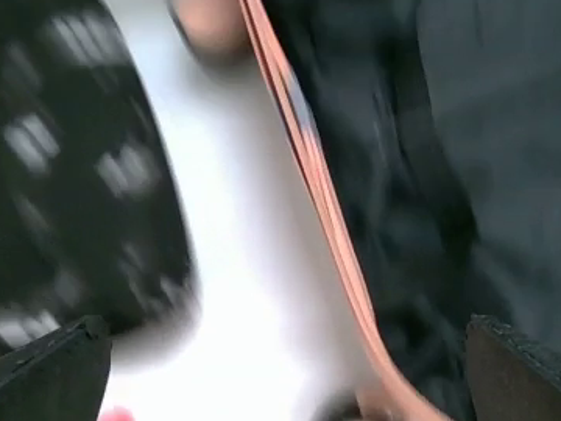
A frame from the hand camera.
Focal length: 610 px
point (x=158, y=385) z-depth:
37.3 cm
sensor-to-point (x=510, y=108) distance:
37.4 cm
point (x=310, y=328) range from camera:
36.7 cm
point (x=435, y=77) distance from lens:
38.6 cm
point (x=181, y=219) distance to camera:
37.1 cm
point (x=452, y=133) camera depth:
37.3 cm
